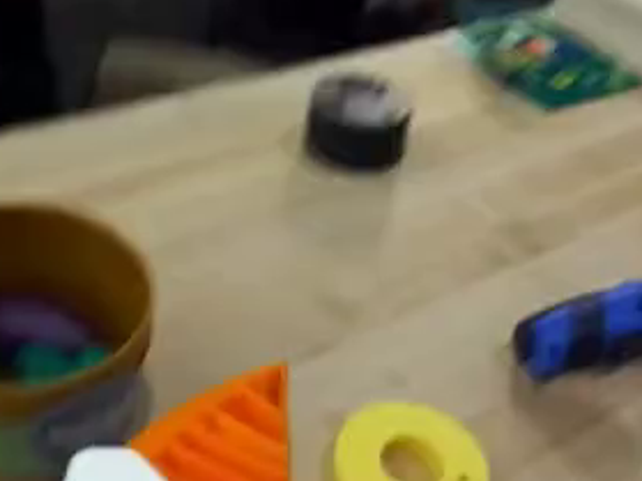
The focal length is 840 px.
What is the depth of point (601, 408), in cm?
54.2
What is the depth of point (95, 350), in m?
0.450
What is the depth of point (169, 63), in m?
2.333
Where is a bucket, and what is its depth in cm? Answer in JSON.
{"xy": [3, 431], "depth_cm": 38.6}
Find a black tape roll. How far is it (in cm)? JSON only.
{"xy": [355, 109], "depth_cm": 68.0}
